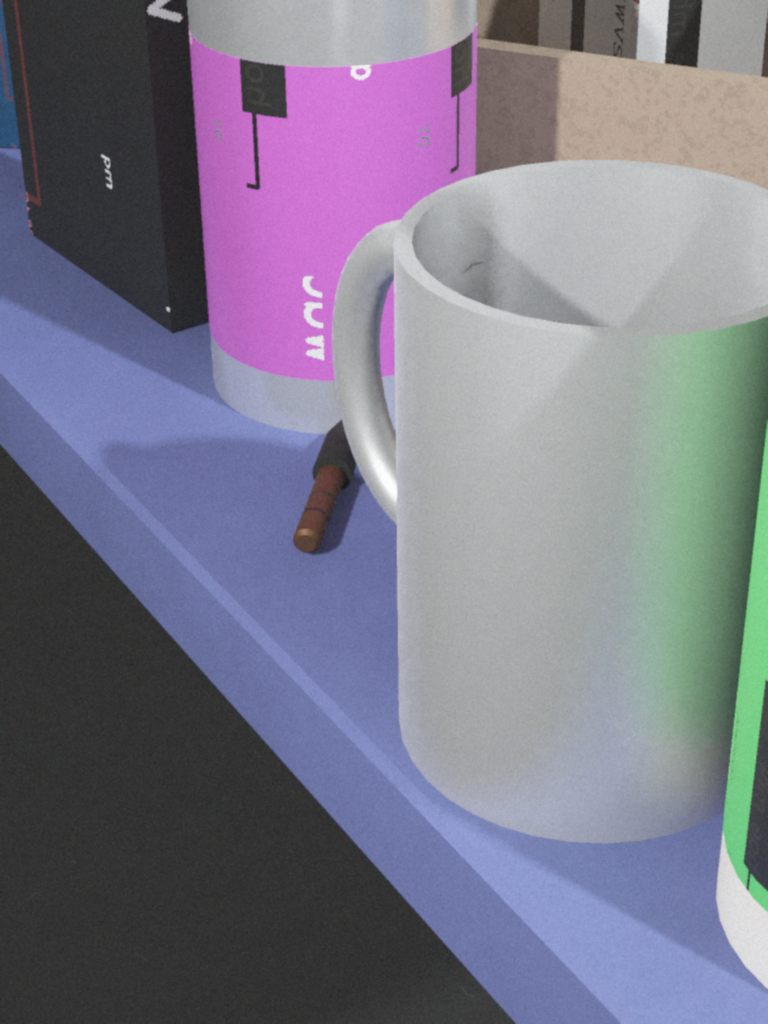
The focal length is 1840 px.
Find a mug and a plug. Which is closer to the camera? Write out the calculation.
Mug: pixel (567, 483), depth ≈ 29.0 cm
Plug: pixel (325, 488), depth ≈ 41.9 cm
Comparison: 29.0 < 41.9
Closer to the camera: mug
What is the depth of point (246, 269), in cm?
44.0
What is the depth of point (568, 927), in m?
0.31
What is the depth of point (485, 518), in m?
0.30
